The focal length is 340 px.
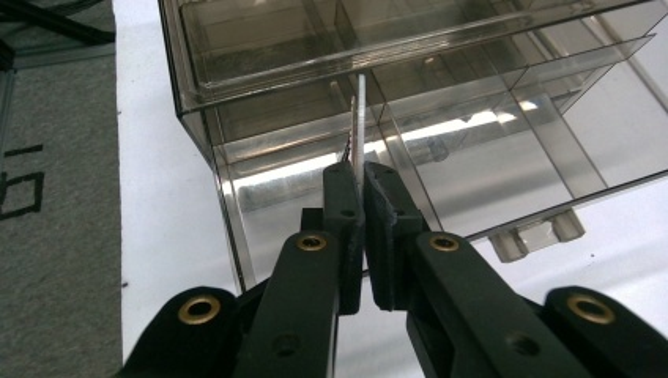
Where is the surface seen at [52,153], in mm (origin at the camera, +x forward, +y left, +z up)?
(956, 793, 101)

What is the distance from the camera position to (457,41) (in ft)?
0.462

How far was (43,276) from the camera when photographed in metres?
0.815

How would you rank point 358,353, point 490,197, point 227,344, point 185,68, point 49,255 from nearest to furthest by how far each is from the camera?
1. point 227,344
2. point 185,68
3. point 358,353
4. point 490,197
5. point 49,255

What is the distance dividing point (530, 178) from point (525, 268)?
62mm

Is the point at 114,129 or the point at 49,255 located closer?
the point at 49,255

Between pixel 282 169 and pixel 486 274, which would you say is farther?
pixel 282 169

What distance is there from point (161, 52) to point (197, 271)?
179 millimetres

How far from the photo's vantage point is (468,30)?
0.144m

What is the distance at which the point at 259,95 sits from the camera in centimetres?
12.9

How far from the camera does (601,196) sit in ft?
0.409

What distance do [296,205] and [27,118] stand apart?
119.6 cm

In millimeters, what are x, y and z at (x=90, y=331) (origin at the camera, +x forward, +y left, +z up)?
(769, 553, -323)

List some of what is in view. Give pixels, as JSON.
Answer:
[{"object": "box", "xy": [410, 87]}, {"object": "thin flat silvery strip", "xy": [359, 118]}]

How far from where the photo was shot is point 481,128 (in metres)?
0.243

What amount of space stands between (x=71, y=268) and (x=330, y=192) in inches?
38.85

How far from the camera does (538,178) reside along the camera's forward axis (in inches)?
9.08

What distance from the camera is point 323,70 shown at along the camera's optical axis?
133 mm
